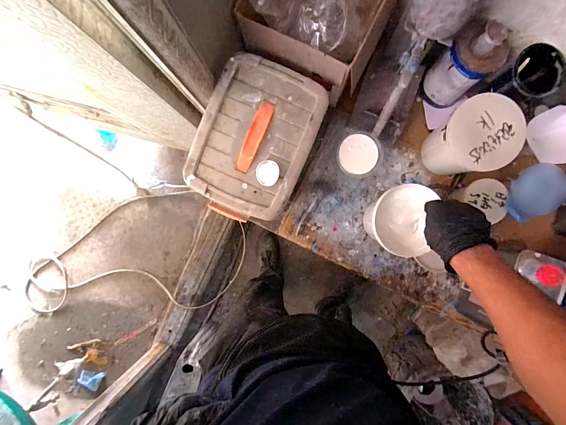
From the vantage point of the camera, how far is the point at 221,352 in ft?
1.69

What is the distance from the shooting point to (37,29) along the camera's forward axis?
1.359 ft

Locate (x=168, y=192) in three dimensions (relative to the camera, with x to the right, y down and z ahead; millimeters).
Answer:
(-539, -90, 1436)

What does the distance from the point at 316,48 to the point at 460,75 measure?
301 millimetres

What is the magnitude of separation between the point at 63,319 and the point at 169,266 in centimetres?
56.3

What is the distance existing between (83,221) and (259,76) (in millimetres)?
1320

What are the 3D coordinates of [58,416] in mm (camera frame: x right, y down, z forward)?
(-1015, 933, 1334)

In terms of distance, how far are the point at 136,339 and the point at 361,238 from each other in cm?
121.0

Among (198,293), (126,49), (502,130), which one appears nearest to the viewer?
(126,49)

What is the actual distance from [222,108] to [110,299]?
1.21 meters

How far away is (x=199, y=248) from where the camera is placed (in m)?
1.32

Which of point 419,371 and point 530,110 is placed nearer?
point 530,110

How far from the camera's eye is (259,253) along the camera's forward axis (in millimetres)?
1320

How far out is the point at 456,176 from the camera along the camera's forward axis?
69.7cm

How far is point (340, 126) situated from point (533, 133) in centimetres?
42.6

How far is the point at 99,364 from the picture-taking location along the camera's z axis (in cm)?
137.6

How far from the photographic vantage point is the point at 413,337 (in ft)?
3.88

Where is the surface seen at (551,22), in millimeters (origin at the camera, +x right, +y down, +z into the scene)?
(475, -333, 511)

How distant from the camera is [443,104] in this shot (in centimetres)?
69.0

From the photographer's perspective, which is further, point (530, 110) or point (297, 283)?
point (297, 283)

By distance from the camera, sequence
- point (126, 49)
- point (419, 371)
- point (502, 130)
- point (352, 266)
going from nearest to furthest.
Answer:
point (126, 49)
point (502, 130)
point (352, 266)
point (419, 371)

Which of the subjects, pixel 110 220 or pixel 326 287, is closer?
pixel 326 287

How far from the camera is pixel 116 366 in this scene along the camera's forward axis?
4.461 ft
